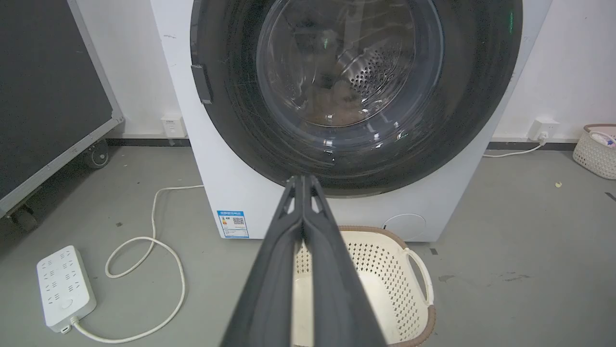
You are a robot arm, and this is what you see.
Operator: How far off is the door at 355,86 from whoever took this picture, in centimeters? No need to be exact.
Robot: Roughly 46 centimeters.
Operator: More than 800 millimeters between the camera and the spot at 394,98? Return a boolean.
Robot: False
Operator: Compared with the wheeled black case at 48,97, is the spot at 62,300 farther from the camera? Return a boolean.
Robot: False
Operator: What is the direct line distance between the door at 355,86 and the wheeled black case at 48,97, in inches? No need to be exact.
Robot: Roughly 39 inches in a straight line.
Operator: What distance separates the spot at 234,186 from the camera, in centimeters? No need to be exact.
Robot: The camera is 55 centimeters from the spot at 234,186.
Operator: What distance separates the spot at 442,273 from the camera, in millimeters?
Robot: It's about 615 millimeters away.
